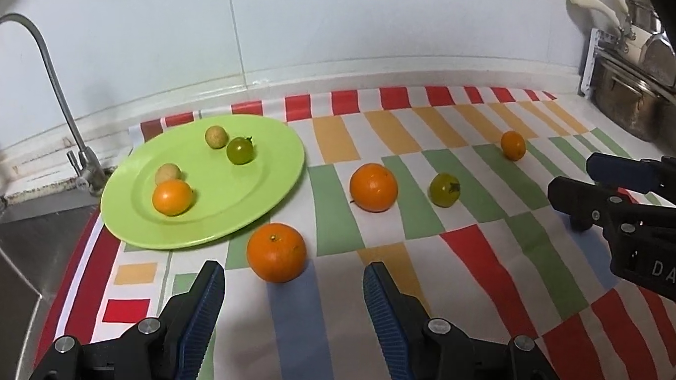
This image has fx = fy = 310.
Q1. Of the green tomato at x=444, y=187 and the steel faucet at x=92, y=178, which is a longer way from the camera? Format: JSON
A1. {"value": "steel faucet"}

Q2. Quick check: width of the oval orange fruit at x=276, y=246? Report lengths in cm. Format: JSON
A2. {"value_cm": 4.0}

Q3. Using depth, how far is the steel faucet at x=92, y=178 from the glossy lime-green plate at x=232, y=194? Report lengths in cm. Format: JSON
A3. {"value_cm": 20.3}

